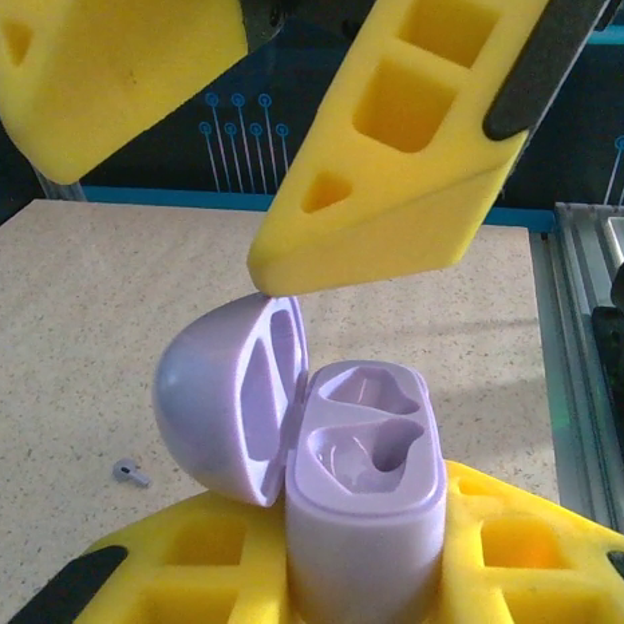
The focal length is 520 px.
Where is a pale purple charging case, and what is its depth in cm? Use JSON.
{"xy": [364, 497], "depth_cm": 5.8}
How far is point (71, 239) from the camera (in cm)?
67.4
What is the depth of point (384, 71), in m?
0.067
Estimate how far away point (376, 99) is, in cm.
7.1
